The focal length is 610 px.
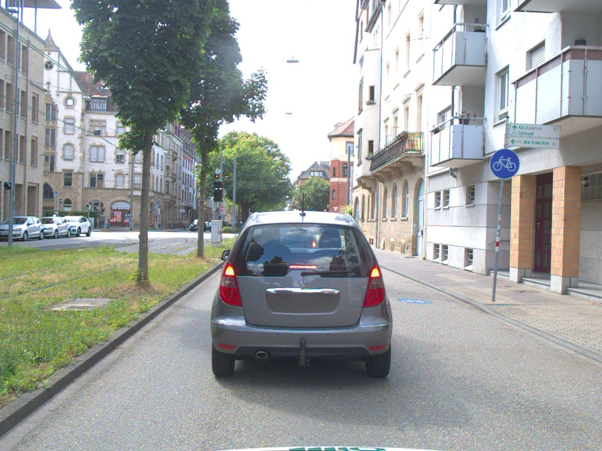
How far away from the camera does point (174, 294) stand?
11.9 m

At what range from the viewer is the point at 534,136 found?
1223 cm

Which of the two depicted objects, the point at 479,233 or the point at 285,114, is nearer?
the point at 479,233

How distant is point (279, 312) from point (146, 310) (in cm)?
460

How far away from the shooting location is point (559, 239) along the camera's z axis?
1414cm

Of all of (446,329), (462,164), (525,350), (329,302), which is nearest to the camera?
(329,302)

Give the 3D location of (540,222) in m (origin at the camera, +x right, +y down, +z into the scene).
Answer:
(7.44, -0.09, 18.88)

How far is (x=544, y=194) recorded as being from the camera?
18.6 metres

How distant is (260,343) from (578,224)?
35.6ft

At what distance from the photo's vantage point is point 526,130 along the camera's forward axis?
12.2m

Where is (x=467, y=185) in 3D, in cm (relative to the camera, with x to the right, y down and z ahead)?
(580, -135, 2112)

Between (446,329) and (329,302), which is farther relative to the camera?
(446,329)

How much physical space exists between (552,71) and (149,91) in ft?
26.2

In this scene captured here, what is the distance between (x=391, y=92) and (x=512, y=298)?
25.3 meters

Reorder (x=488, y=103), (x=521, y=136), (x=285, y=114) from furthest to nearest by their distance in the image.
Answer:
1. (x=285, y=114)
2. (x=488, y=103)
3. (x=521, y=136)

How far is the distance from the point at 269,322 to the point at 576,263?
12839mm

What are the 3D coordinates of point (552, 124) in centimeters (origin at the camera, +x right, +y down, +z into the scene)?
(506, -193, 1217)

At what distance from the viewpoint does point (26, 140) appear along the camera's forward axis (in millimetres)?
46810

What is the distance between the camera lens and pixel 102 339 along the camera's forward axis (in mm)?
7174

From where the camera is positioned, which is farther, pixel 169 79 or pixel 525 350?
pixel 169 79

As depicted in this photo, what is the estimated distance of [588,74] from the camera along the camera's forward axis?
1144 cm

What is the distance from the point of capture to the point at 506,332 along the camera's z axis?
30.0 feet

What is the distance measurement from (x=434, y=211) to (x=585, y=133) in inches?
497
